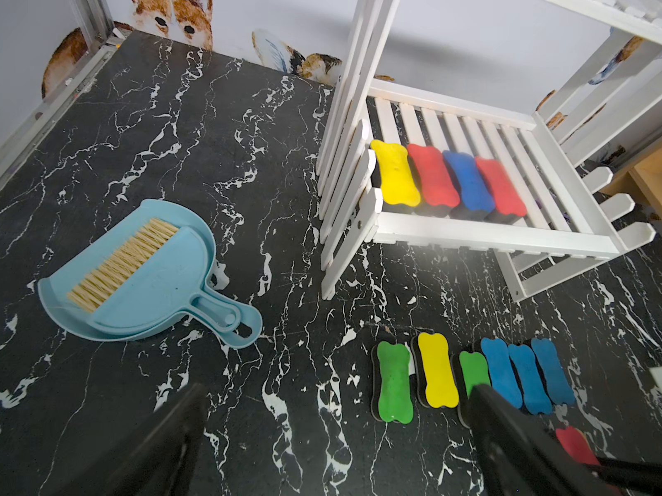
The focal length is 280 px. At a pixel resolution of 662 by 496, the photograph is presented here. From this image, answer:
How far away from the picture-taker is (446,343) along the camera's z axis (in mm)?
322

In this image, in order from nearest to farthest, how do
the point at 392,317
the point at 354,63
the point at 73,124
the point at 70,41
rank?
1. the point at 354,63
2. the point at 392,317
3. the point at 73,124
4. the point at 70,41

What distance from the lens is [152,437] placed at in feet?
0.222

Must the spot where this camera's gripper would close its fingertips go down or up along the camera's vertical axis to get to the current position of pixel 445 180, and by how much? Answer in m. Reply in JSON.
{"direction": "up", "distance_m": 0.106}

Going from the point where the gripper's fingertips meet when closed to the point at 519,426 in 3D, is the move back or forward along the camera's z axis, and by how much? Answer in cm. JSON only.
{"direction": "back", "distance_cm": 2.6}

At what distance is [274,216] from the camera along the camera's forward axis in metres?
0.370

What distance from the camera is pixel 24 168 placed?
32.3 cm

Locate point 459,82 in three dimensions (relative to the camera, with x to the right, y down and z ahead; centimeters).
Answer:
(26.6, -32.1, 56.0)

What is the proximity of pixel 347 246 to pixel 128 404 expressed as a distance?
0.227m

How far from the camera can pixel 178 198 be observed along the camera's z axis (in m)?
0.350

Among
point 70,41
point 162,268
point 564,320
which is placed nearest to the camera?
point 162,268

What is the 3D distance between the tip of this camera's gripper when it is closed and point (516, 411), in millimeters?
53

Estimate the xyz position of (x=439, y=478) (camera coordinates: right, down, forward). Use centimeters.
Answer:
(10.6, 21.1, 27.2)

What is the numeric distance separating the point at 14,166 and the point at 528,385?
639mm

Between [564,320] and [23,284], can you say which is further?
[564,320]

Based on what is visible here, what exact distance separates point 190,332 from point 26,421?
0.404 feet

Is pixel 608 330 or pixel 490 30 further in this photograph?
pixel 490 30

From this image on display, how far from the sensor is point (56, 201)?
0.313m

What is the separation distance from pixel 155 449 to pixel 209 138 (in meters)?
0.416

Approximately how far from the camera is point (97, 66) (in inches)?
16.87

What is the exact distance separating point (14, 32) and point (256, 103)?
1.002 feet

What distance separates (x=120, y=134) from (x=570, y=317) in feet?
2.243

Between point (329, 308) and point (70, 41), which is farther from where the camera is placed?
point (70, 41)

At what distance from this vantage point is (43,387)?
0.780 ft

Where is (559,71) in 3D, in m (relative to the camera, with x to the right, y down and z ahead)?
(0.458, -0.332, 0.535)

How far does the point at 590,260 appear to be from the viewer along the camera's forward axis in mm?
297

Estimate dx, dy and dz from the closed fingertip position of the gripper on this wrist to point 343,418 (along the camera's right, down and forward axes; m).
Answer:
(0.009, 0.109, 0.182)
